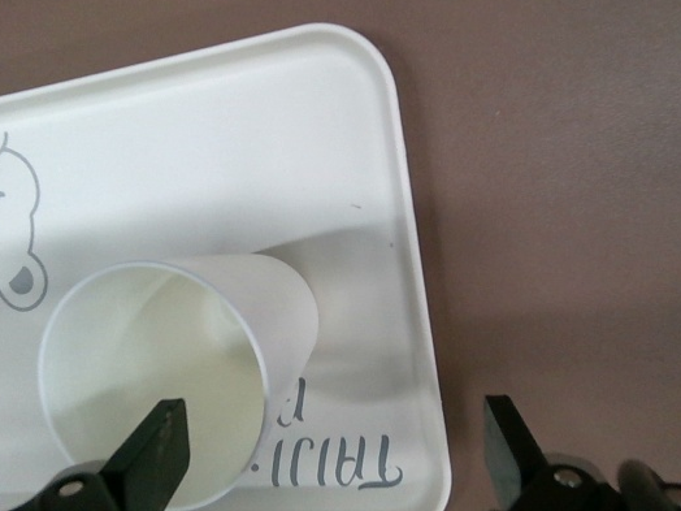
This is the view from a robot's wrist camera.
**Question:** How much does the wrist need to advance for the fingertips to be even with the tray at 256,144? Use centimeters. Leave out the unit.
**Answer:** 7.0

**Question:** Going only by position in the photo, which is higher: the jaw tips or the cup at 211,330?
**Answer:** the cup at 211,330

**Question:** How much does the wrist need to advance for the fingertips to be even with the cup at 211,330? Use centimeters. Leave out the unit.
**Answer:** 6.7

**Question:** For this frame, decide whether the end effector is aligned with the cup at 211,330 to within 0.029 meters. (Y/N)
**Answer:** N

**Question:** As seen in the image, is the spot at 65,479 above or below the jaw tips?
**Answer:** below

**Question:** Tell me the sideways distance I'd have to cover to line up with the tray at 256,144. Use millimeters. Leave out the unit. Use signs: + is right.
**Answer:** -38

